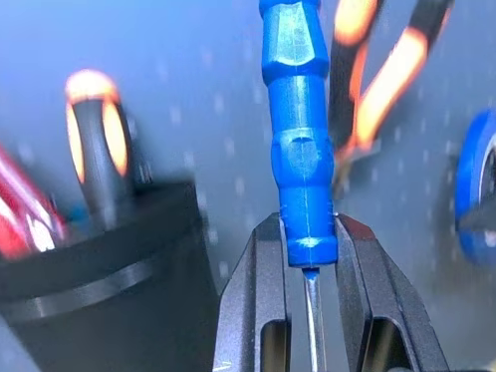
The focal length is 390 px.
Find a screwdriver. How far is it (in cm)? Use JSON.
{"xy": [95, 116], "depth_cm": 17.3}
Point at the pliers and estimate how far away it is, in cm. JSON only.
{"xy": [357, 115], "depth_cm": 22.4}
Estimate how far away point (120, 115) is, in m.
0.180
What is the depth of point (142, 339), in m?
0.143
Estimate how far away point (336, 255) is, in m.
0.130
